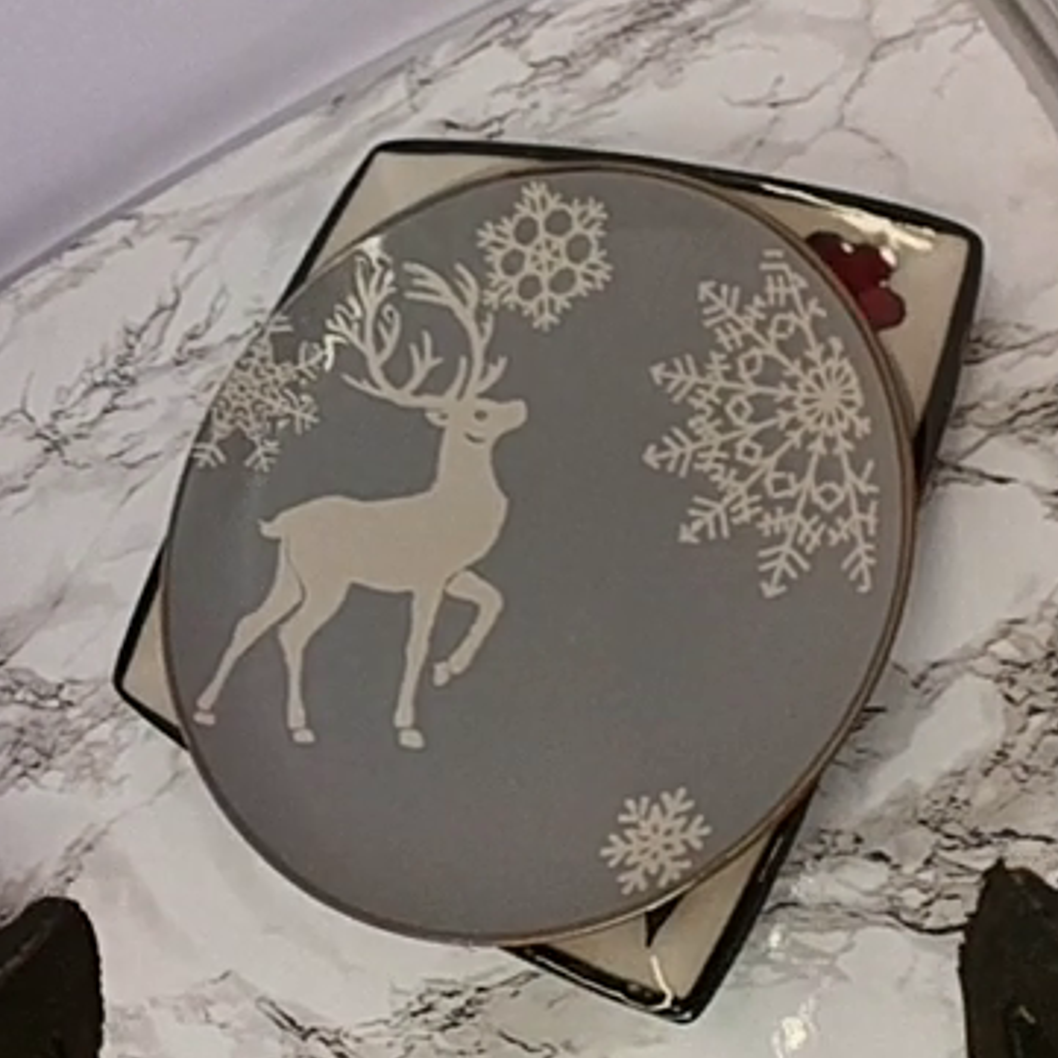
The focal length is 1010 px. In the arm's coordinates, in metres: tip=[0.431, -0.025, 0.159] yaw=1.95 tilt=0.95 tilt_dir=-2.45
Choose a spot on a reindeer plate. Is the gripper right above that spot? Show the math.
Reindeer plate: at (540, 578)
Spot straight below the gripper: (759, 913)
Gap right in the image ≈ -0.050 m
Gap up in the image ≈ 0.086 m
Image right, in the arm's axes = (cos(yaw), sin(yaw)) = (cos(1.95), sin(1.95)) = (-0.370, 0.929)
Image up, in the arm's axes = (-sin(yaw), cos(yaw)) = (-0.929, -0.370)
Move = gap right · image right + gap up · image up = -0.050 · (-0.370, 0.929) + 0.086 · (-0.929, -0.370) = (-0.061, -0.078) m
Goal = tip + move = (0.431, -0.025) + (-0.061, -0.078) = (0.370, -0.103) m
Distance to move = √((-0.061)² + (-0.078)²) = 0.099 m
Lined up (within 0.02 m)? 0.099 ≥ 0.02, so no
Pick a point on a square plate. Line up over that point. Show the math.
Square plate: at (909, 285)
Spot straight below the gripper: (759, 913)
Gap right in the image ≈ 0.055 m
Gap up in the image ≈ 0.149 m
Image right, in the arm's axes = (cos(yaw), sin(yaw)) = (cos(1.95), sin(1.95)) = (-0.370, 0.929)
Image up, in the arm's axes = (-sin(yaw), cos(yaw)) = (-0.929, -0.370)
Move = gap right · image right + gap up · image up = 0.055 · (-0.370, 0.929) + 0.149 · (-0.929, -0.370) = (-0.159, -0.004) m
Goal = tip + move = (0.431, -0.025) + (-0.159, -0.004) = (0.272, -0.029) m
Distance to move = √((-0.159)² + (-0.004)²) = 0.159 m
Lined up before the move (within 0.02 m)? 0.159 ≥ 0.02, so no
